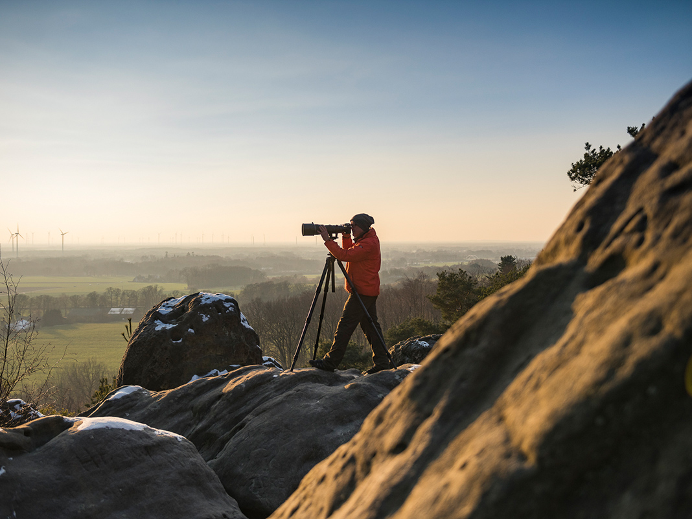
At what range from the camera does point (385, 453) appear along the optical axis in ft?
8.48

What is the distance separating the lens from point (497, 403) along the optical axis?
2.22 m

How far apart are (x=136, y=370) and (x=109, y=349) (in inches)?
2897

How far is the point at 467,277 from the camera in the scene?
25690 mm

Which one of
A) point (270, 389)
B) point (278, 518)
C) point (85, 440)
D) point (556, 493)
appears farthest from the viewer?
point (270, 389)

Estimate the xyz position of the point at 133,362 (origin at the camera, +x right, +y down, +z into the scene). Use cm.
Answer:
(-557, 270, 1142)

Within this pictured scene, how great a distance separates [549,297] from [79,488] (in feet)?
15.3

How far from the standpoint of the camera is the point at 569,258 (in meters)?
2.61

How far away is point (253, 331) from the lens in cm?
1272

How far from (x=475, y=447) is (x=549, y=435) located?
37 cm

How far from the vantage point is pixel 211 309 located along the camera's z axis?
1197 cm

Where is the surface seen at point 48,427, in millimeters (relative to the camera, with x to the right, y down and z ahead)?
(-3239, 1828, 4739)

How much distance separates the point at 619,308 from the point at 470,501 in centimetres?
109

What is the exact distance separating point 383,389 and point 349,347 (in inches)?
655

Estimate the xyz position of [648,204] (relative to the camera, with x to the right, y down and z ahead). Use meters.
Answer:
(1.58, -0.29, 2.31)

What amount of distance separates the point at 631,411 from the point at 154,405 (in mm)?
8893

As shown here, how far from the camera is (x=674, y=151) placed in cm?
230

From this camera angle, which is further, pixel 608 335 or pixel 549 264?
pixel 549 264

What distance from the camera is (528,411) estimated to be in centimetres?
199

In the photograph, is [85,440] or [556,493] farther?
[85,440]

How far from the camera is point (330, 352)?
8.22 meters

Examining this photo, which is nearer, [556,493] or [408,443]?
[556,493]

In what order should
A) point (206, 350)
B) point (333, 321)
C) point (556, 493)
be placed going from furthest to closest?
point (333, 321)
point (206, 350)
point (556, 493)
